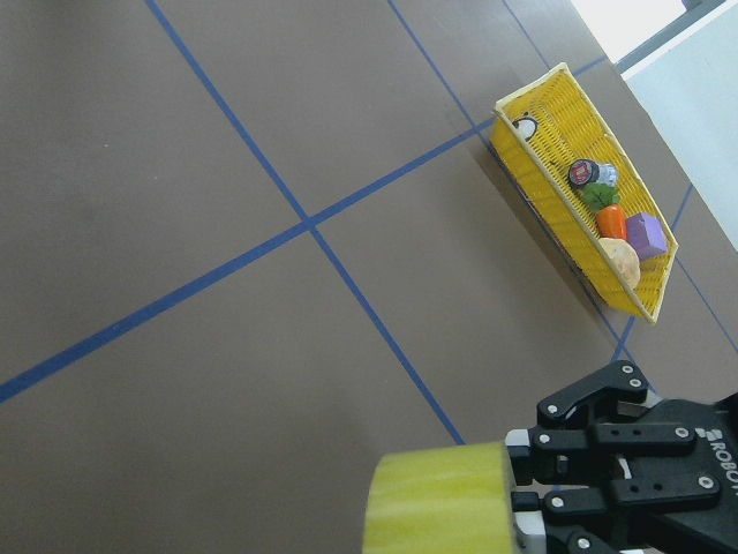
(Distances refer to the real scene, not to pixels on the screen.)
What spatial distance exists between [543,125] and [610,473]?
0.81m

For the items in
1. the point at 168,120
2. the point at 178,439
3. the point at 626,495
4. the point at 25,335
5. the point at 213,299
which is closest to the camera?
the point at 626,495

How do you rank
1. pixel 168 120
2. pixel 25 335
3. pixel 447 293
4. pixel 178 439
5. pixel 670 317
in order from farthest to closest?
pixel 670 317, pixel 447 293, pixel 168 120, pixel 178 439, pixel 25 335

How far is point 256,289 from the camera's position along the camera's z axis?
46.3cm

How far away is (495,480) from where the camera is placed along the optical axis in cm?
20.4

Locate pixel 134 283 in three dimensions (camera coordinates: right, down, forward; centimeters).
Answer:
(-17.6, 0.3, 40.1)

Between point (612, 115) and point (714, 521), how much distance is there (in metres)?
1.19

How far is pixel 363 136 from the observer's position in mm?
634

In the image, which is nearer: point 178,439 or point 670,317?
point 178,439

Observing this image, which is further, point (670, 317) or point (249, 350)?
point (670, 317)

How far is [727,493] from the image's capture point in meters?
0.21

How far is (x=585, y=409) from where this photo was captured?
0.857 ft

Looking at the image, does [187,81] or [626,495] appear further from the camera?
[187,81]

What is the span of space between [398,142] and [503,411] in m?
0.35

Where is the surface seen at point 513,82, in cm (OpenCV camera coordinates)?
(25.7, -35.0, 95.3)

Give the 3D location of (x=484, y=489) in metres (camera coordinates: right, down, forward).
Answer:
(0.044, 0.079, 0.202)

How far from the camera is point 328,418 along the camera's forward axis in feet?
1.50

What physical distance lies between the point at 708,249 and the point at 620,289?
0.64m

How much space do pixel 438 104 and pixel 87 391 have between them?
599 millimetres

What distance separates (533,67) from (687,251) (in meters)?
0.53

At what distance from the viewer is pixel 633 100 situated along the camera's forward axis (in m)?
1.35

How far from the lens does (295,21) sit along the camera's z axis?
2.106 ft

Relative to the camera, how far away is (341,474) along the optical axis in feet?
1.46
